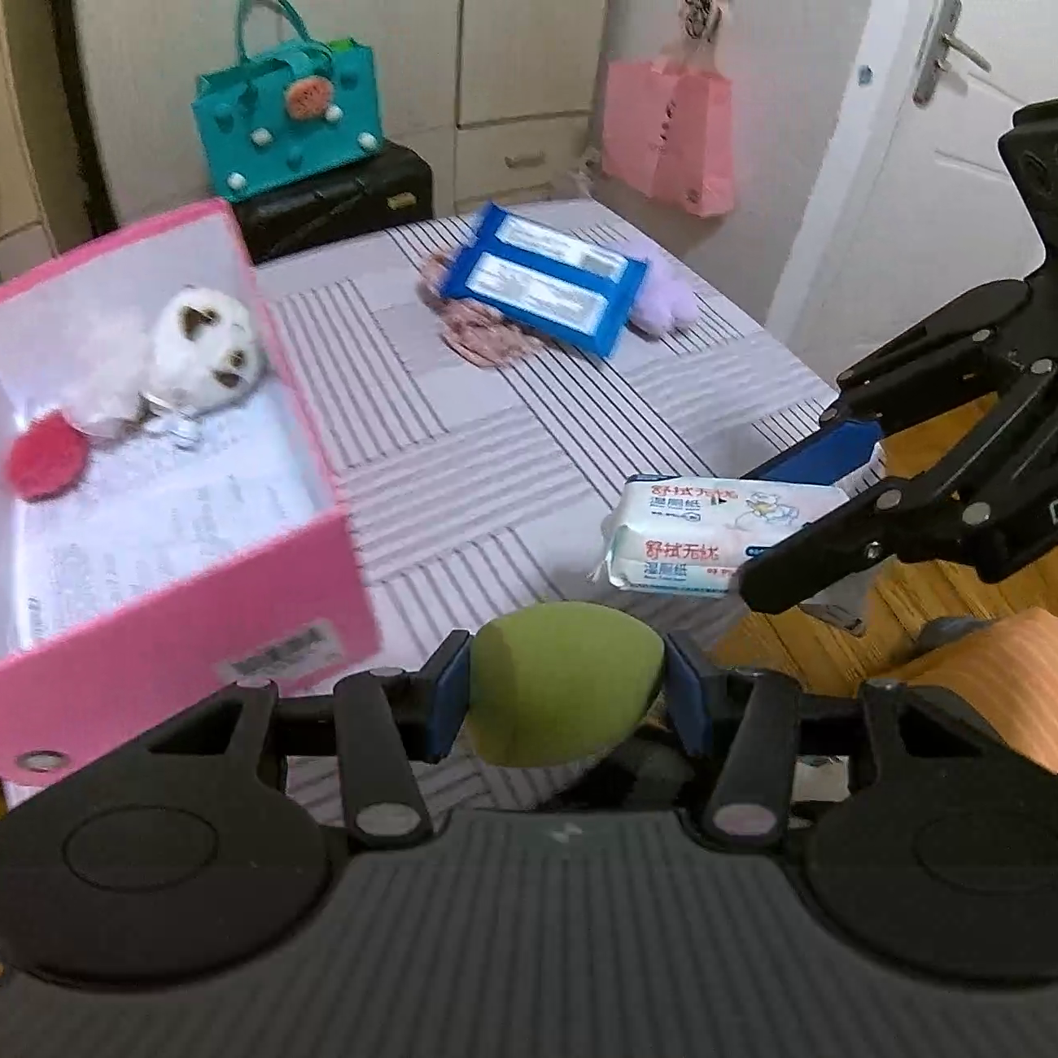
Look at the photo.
If I put my fingers on the right side of the sponge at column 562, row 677, from the camera's view, are they between the sponge and the teal felt handbag?
No

Which thirds line could the teal felt handbag reach without crossing the centre of the frame: left or right?
Left

Which way should the camera turn, left or right, for the box at column 101, row 648 to leave the frame before whatever is at the centre of the current view does?
Right

With view-space z negative in front of the camera, would the sponge or the teal felt handbag have a z of greater magnitude? Answer the teal felt handbag or the sponge.
The teal felt handbag

